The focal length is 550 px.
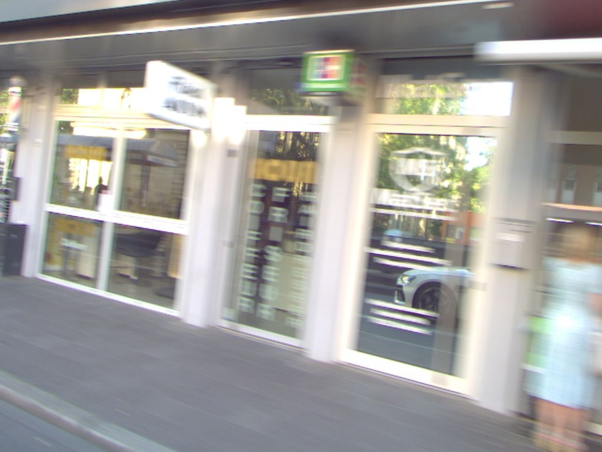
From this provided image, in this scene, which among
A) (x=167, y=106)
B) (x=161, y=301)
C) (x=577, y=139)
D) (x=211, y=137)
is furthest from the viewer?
(x=161, y=301)

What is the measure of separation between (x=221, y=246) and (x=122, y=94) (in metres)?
3.79

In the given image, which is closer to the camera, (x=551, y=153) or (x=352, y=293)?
(x=551, y=153)

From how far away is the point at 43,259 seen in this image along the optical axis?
7859 mm

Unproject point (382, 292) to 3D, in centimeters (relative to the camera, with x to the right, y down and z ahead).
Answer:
(188, 149, 1275)

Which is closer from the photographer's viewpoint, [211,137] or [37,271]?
[211,137]

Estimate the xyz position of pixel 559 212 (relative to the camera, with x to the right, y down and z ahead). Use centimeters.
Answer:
(206, -10, 443)

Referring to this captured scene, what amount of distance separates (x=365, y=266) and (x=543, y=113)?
80.0 inches

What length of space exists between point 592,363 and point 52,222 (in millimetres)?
7121

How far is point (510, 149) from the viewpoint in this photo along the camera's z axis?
4731mm

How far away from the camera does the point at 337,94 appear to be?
4.90 metres

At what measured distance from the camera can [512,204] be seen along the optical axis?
15.4ft

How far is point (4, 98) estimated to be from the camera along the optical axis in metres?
8.58

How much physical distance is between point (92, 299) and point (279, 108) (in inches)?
161

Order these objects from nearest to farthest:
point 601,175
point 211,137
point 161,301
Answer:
point 601,175 → point 211,137 → point 161,301

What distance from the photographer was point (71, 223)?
7.68m

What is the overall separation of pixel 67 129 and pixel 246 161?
334 cm

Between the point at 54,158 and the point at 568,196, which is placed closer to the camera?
the point at 568,196

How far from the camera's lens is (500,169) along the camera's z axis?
4.81 meters

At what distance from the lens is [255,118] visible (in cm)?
620

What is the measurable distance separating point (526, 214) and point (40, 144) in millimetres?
6638

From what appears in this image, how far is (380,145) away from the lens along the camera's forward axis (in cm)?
541

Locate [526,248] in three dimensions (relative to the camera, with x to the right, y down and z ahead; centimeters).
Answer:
(185, 18, 455)
